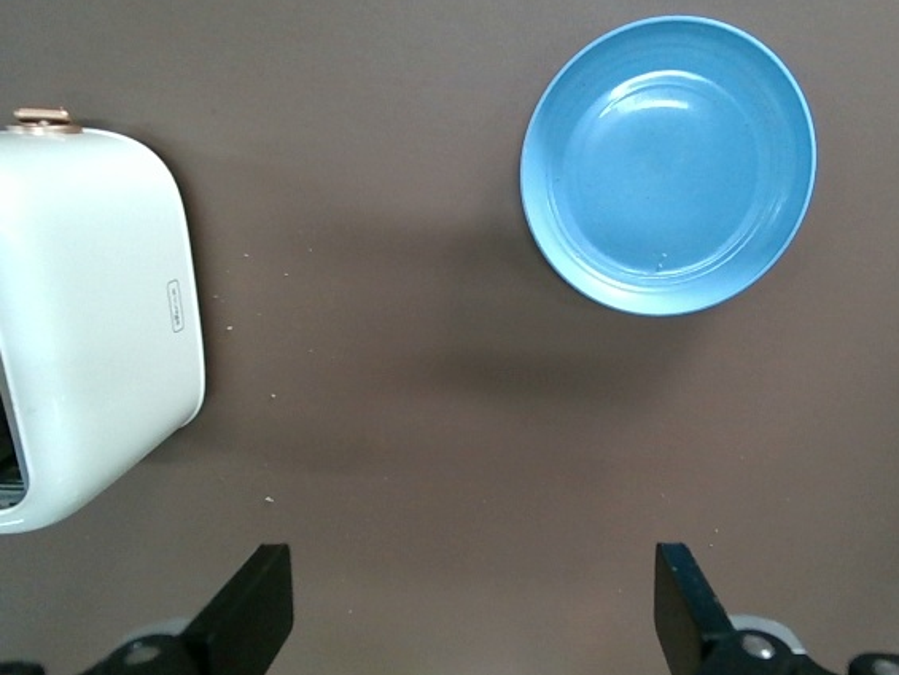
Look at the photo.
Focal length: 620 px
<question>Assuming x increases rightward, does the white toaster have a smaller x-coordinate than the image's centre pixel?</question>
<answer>Yes.</answer>
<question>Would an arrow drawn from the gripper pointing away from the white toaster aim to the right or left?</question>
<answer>Right.</answer>
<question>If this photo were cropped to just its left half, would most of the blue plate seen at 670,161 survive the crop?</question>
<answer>No.</answer>
